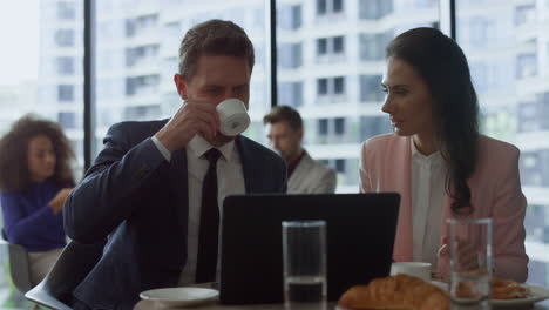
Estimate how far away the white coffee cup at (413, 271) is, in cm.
207.7
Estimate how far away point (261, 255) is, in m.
1.891
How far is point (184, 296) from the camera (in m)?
1.933
